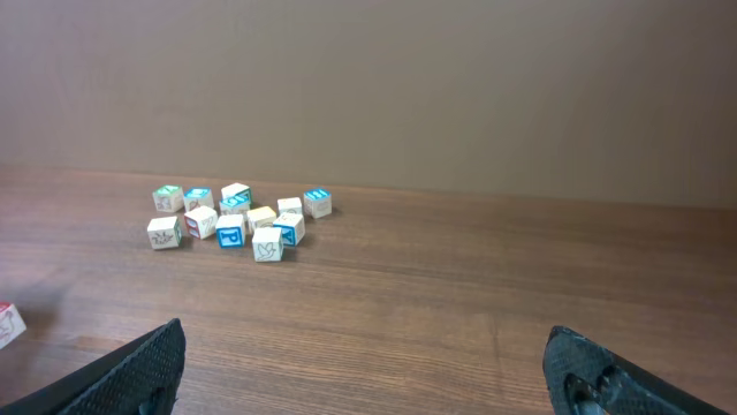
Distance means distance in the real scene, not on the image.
distance point (17, 234) to point (621, 174): 34 in
range to point (17, 234): 19 in
point (73, 383) to point (153, 23) straight line: 26 in
spatial distance point (297, 308) to point (678, 182): 23 in
range offset point (153, 23) behind point (137, 377): 19 in
